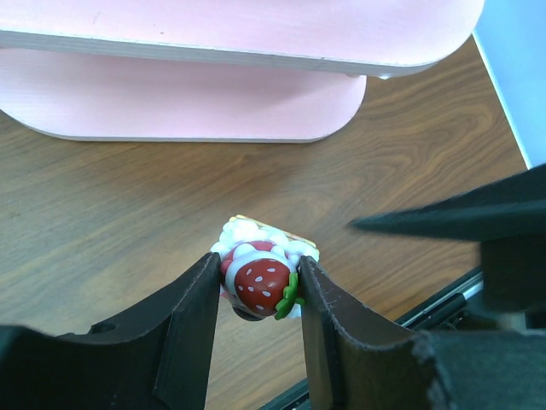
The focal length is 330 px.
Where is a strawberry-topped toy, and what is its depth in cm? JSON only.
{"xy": [260, 255], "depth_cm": 13.1}
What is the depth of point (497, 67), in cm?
53.8
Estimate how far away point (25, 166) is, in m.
0.31
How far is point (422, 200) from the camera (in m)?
0.44
